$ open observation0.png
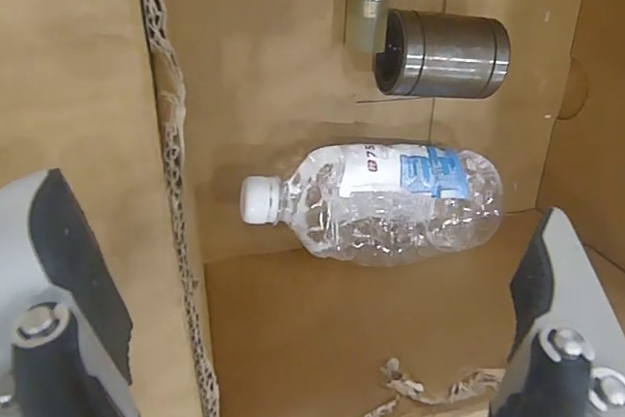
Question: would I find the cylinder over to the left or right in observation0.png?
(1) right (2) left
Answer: (1)

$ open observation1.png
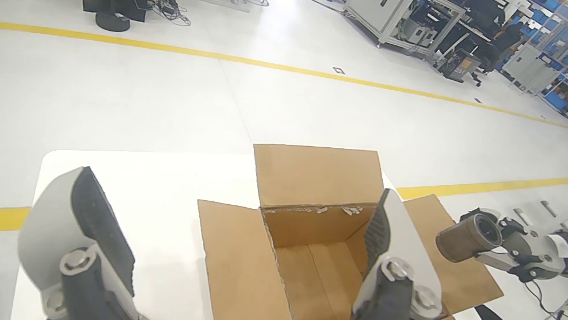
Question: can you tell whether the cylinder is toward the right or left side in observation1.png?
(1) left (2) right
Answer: (2)

